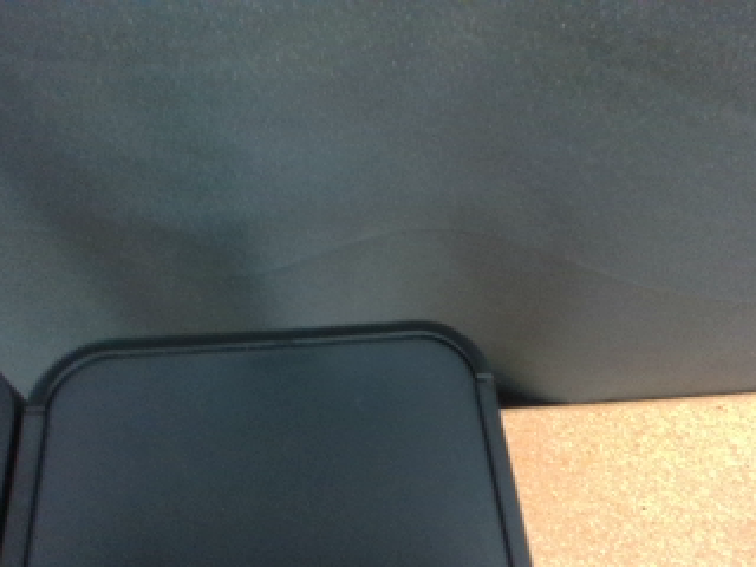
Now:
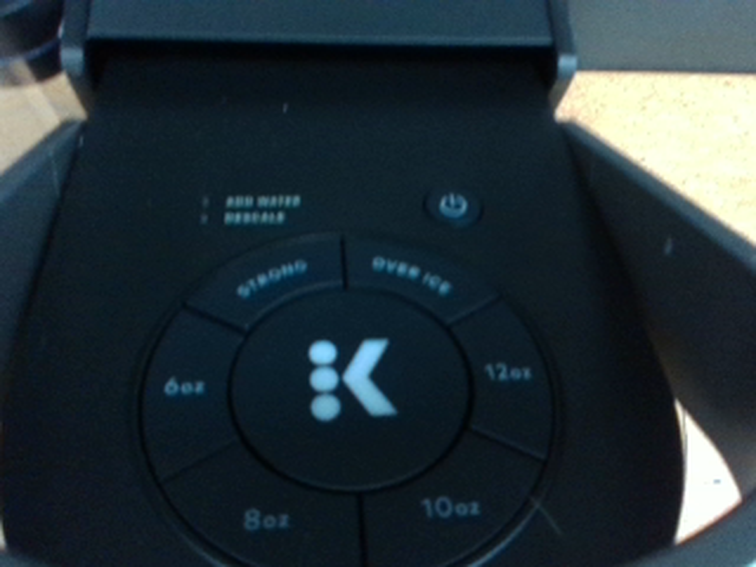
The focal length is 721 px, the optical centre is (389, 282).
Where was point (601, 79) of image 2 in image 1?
[589, 422]
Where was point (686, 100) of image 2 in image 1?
[681, 440]
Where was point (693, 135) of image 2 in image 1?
[694, 483]
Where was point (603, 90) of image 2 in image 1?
[593, 436]
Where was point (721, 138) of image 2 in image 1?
[724, 483]
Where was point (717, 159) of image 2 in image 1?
[724, 511]
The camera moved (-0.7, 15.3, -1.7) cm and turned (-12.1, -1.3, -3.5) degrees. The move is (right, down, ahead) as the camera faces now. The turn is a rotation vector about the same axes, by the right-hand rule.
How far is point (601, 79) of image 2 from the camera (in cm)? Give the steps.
Match in image 1: (589, 422)
Lens distortion: small
Corrected for the turn = (589, 422) rotated by (12.1, 1.3, 3.5) degrees = (598, 281)
Shift in y = 281 − 79 = 202 px
Pixels from centre = 281 − 282 = -1 px
Depth = (focal length × move down − pixels from centre × move ahead) ÷ shift = (721 × 15.3 − (-1) × (-1.7)) ÷ 202 = (11031.3 − 1.7) ÷ 202 = 11029.6 ÷ 202 = 54.6 cm
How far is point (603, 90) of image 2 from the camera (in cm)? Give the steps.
Match in image 1: (593, 436)
Lens distortion: small
Corrected for the turn = (593, 436) rotated by (12.1, 1.3, 3.5) degrees = (601, 294)
Shift in y = 294 − 90 = 204 px
Pixels from centre = 294 − 282 = 12 px
Depth = (focal length × move down − pixels from centre × move ahead) ÷ shift = (721 × 15.3 − 12 × (-1.7)) ÷ 204 = (11031.3 − (-20.4)) ÷ 204 = 11051.7 ÷ 204 = 54.2 cm
